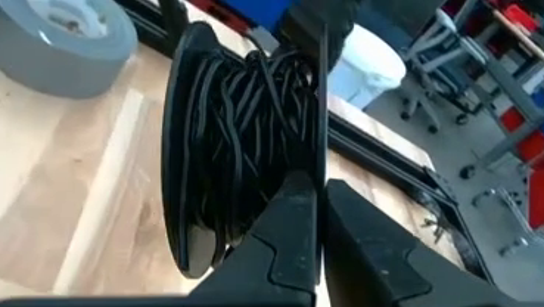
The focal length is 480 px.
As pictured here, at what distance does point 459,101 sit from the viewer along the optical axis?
421.5cm

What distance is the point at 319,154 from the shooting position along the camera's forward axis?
11.1cm

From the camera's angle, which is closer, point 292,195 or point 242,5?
point 292,195

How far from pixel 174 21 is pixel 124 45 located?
118 millimetres

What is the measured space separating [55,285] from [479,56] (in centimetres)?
366.4

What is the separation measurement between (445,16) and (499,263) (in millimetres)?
1481

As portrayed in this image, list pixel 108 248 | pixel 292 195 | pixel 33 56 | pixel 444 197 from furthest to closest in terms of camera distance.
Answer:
pixel 444 197, pixel 33 56, pixel 108 248, pixel 292 195

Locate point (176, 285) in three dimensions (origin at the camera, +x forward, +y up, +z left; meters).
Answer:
(0.367, -0.098, 0.072)

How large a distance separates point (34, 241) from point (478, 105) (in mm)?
4488

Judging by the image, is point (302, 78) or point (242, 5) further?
point (242, 5)

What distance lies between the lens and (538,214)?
9.734 ft

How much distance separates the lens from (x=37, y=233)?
0.324 metres

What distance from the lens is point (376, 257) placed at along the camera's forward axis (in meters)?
0.070

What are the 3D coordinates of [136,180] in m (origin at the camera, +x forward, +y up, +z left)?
(0.412, -0.023, 0.116)

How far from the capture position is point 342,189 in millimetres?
98

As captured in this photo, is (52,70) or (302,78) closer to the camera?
(302,78)

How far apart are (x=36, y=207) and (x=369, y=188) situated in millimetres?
454

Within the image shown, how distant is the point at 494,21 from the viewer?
3909 millimetres

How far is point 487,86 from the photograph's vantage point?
4035mm

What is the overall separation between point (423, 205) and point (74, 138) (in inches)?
20.74

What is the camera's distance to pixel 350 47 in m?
1.734

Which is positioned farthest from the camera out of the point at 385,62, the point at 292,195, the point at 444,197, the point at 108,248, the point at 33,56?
the point at 385,62

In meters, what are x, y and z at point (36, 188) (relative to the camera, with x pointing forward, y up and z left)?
(0.345, -0.025, 0.170)
